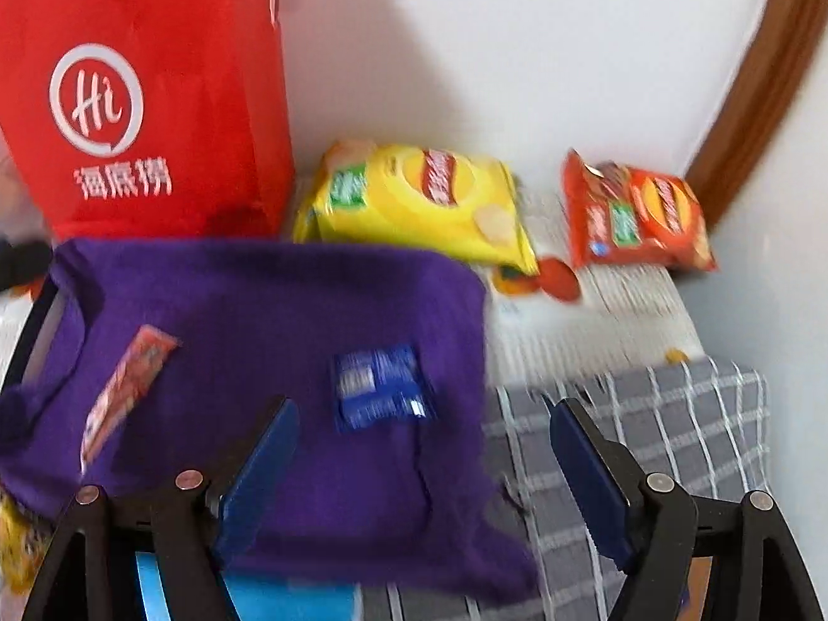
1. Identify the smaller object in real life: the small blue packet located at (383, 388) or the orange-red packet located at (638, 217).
The small blue packet.
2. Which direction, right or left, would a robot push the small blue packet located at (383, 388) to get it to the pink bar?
Left.
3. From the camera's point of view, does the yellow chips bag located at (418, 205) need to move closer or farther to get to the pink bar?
Closer.
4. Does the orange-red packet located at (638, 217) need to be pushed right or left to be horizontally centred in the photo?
Left.
